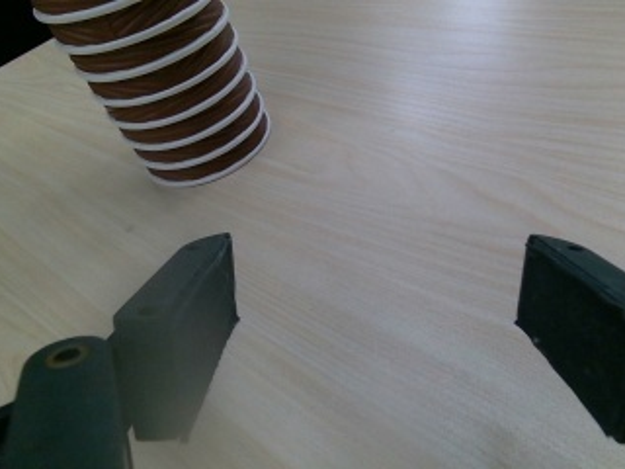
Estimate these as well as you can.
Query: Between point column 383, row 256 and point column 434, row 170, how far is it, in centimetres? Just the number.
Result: 6.0
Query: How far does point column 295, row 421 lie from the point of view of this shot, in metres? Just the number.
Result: 0.153
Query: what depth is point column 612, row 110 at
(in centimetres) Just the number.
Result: 21.4
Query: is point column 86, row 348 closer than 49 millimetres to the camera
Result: No
